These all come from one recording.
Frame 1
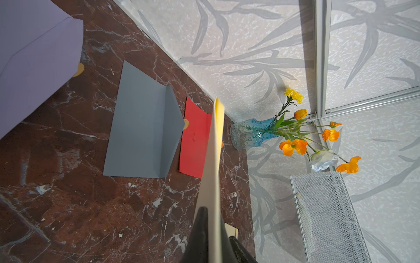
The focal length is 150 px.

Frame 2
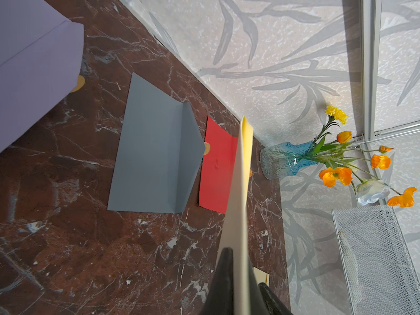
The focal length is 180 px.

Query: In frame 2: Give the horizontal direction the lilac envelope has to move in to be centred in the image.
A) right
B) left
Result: A
